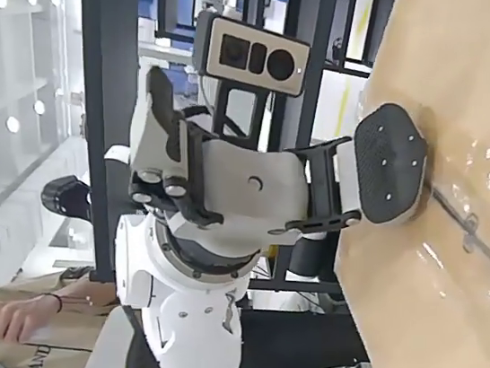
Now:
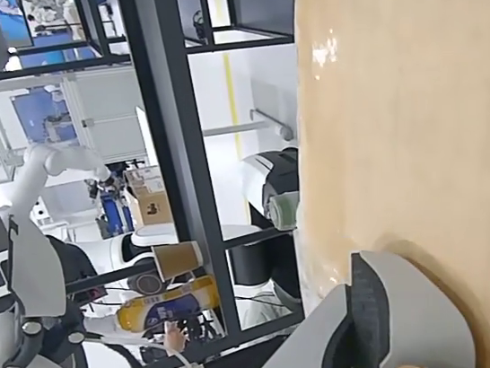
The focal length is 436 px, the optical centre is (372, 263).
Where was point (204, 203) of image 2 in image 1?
hidden
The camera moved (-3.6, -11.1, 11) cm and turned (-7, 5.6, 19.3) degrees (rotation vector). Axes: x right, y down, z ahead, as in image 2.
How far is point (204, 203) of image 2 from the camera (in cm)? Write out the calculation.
Match in image 1: hidden, so can't triangulate
Depth by eye ≈ 60.7 cm
